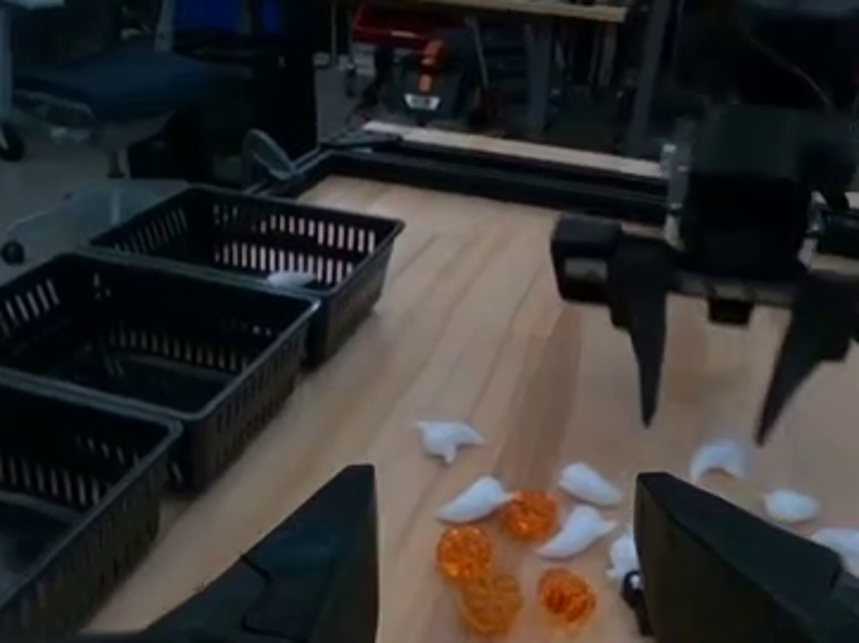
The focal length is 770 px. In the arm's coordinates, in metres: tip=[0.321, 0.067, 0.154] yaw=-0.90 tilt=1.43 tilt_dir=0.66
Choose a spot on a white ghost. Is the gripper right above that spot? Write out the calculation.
White ghost: at (582, 482)
Going straight down, the gripper lands: below the image
Error right in the image ≈ 0.048 m
Error up in the image ≈ 0.198 m
Image right, in the arm's axes = (cos(yaw), sin(yaw)) = (cos(-0.90), sin(-0.90)) = (0.622, -0.783)
Image up, in the arm's axes = (-sin(yaw), cos(yaw)) = (0.783, 0.622)
Move = error right * image right + error up * image up = 0.048 * (0.622, -0.783) + 0.198 * (0.783, 0.622) = (0.185, 0.086) m
Goal = tip + move = (0.321, 0.067) + (0.185, 0.086) = (0.506, 0.153) m
Distance to move = sqrt(0.185^2 + 0.086^2) = 0.204 m
Lined up (within 0.02 m)? 0.204 >= 0.02, so no
